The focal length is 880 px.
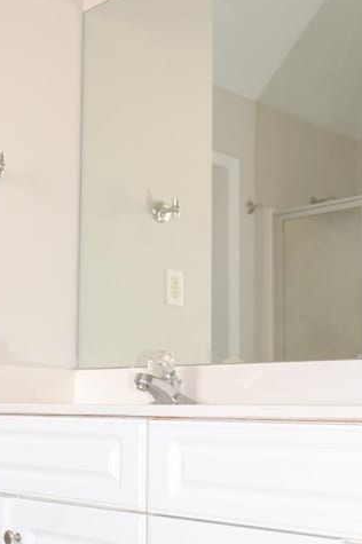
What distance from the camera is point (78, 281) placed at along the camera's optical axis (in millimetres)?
2548

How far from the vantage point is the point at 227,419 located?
142 centimetres

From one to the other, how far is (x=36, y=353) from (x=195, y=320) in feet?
1.62

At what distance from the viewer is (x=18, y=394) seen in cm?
231

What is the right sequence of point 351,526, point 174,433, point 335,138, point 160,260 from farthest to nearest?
point 160,260 → point 335,138 → point 174,433 → point 351,526

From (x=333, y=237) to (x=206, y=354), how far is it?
0.43 metres

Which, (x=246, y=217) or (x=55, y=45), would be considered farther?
(x=55, y=45)

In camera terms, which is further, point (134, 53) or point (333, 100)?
point (134, 53)

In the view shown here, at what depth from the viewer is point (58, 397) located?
95.8 inches

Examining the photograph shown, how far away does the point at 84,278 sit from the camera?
2534mm

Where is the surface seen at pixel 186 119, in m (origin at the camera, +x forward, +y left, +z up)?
(2.34, -0.01, 0.39)

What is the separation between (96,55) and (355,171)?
1.02 meters

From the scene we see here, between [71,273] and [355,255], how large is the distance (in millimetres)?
942

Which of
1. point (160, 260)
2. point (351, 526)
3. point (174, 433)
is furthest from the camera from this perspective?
point (160, 260)

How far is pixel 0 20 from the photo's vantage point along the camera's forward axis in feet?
7.98

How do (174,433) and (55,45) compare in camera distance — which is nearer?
(174,433)

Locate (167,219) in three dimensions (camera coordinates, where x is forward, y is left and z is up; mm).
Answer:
(2350, 36, 138)

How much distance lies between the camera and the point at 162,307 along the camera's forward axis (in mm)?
2292

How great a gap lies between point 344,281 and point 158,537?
723 millimetres

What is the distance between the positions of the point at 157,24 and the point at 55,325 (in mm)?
870

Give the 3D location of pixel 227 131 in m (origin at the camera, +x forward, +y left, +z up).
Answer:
(2.22, -0.11, 0.35)

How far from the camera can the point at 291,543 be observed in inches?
50.9

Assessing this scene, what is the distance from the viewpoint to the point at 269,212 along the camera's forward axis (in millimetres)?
2084
